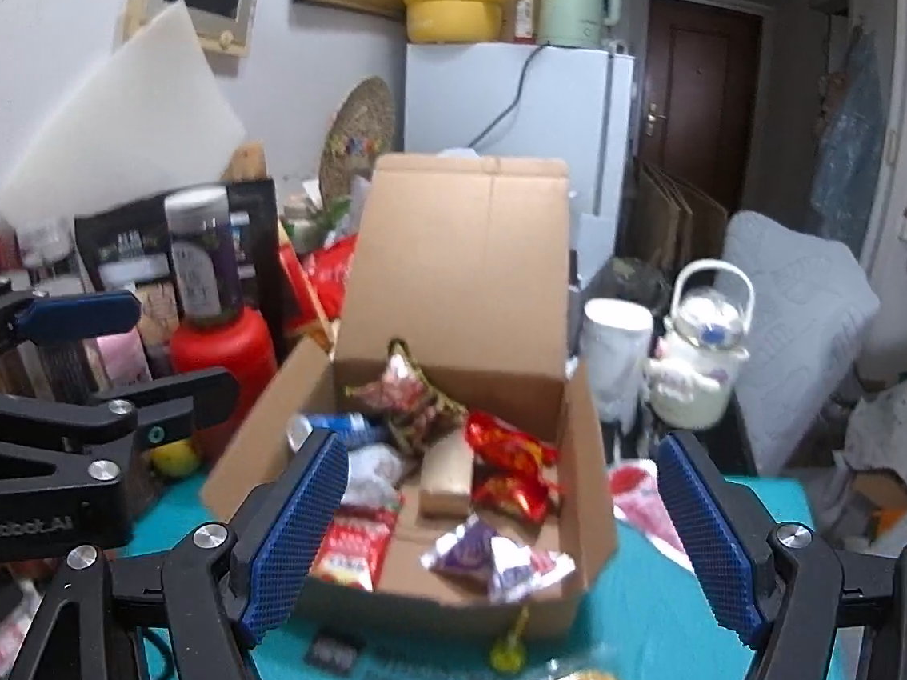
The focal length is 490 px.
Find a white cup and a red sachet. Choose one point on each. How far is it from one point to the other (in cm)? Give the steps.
White cup: pixel (617, 333), depth ≈ 51.9 cm
Red sachet: pixel (501, 445), depth ≈ 41.0 cm
Gap in the image plane ≈ 15.2 cm
Depth gap = 51.9 − 41.0 = 10.9 cm
Total distance = √(gap in the image plane² + depth gap²) = √(15.2² + 10.9²) = 18.7 cm
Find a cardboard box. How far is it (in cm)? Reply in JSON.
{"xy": [457, 271], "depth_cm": 50.2}
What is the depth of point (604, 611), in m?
0.325
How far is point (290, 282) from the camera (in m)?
0.477
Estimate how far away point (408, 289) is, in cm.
49.4
